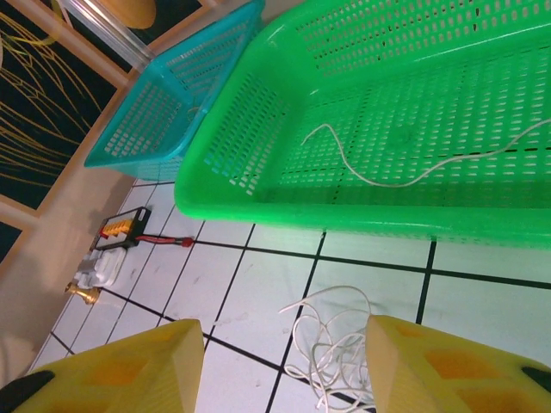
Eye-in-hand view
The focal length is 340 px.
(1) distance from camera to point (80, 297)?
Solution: 58.7 centimetres.
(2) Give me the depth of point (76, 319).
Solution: 55.6 centimetres.
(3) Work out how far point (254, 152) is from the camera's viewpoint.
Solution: 40.2 centimetres.
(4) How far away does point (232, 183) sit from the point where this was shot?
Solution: 37.8 centimetres.
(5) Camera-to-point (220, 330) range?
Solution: 34.2 centimetres.
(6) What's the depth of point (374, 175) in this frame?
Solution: 31.2 centimetres.
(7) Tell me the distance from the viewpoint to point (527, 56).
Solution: 27.3 centimetres.
